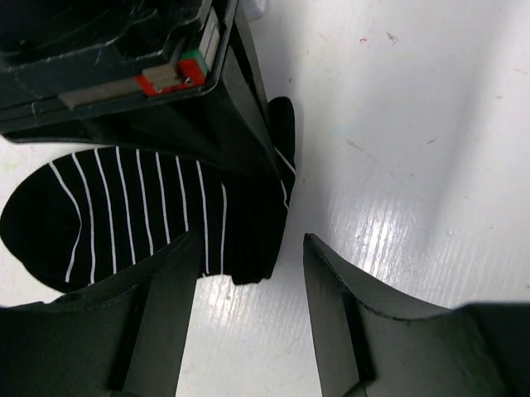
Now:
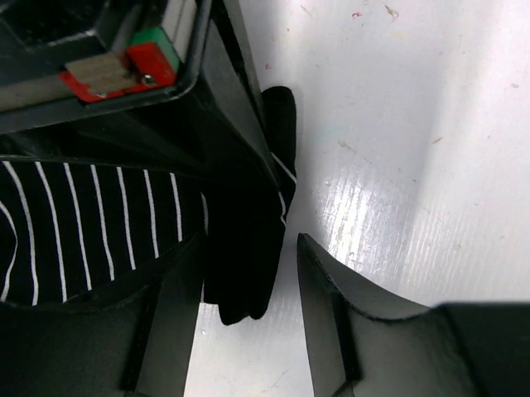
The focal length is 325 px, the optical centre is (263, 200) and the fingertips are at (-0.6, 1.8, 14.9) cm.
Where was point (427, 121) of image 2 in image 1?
[423, 124]
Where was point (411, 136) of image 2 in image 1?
[409, 137]
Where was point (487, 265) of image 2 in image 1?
[478, 251]
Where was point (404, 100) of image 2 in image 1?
[403, 107]
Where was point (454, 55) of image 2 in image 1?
[446, 71]
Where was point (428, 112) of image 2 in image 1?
[424, 117]
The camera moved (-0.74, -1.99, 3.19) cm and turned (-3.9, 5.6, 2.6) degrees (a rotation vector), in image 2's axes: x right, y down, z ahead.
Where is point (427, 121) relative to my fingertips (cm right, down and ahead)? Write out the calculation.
Match in image 1: (423, 124)
Lens distortion: small
Without the rotation = (423, 124) rotated by (3.9, -5.6, -2.6) degrees = (384, 98)
Disparity in x = 384 − 427 = -43 px
Pixels from centre = 384 − 263 = 121 px
Depth = (focal length × move right − pixels from centre × move ahead) ÷ disparity = (325 × (-0.74) − 121 × 3.19) ÷ (-43) = (-240.5 − 385.99) ÷ (-43) = -626.49 ÷ (-43) = 14.6 cm
Right of the camera = (x − centre x) × depth ÷ focal length = (427 − 263) × 14.6 ÷ 325 = 7.4 cm
Down from the camera = (y − centre y) × depth ÷ focal length = (121 − 200) × 14.6 ÷ 325 = -3.5 cm
From the fingertips = (right, down, depth) − fingertips = (7.4, -3.5, 14.6) − (-0.6, 1.8, 14.9) = (8.0, -5.3, -0.3) cm
Between the fingers? no
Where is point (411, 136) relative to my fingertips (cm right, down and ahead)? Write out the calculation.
Match in image 1: (409, 137)
Lens distortion: small
Without the rotation = (409, 137) rotated by (3.9, -5.6, -2.6) degrees = (371, 111)
Disparity in x = 371 − 411 = -40 px
Pixels from centre = 371 − 263 = 108 px
Depth = (focal length × move right − pixels from centre × move ahead) ÷ disparity = (325 × (-0.74) − 108 × 3.19) ÷ (-40) = (-240.5 − 344.52) ÷ (-40) = -585.02 ÷ (-40) = 14.6 cm
Right of the camera = (x − centre x) × depth ÷ focal length = (411 − 263) × 14.6 ÷ 325 = 6.6 cm
Down from the camera = (y − centre y) × depth ÷ focal length = (136 − 200) × 14.6 ÷ 325 = -2.9 cm
From the fingertips = (right, down, depth) − fingertips = (6.6, -2.9, 14.6) − (-0.6, 1.8, 14.9) = (7.2, -4.7, -0.3) cm
Between the fingers? no
